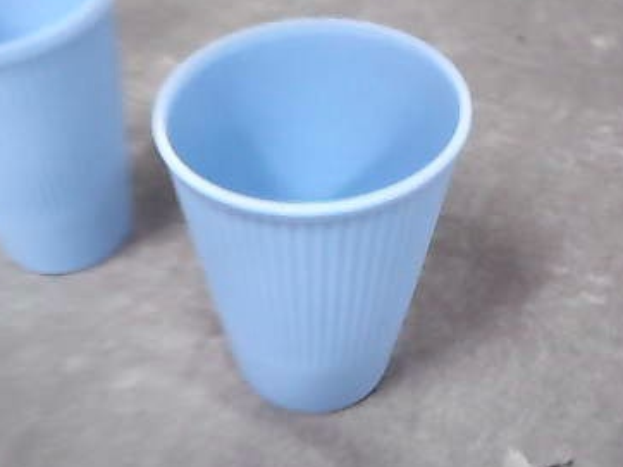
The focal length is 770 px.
The camera is separated from the cup at pixel (310, 133) by 0.247 m.
The breadth of the cup at pixel (310, 133) is about 0.074 m.
The maximum extent of the cup at pixel (310, 133) is roughly 0.107 m.
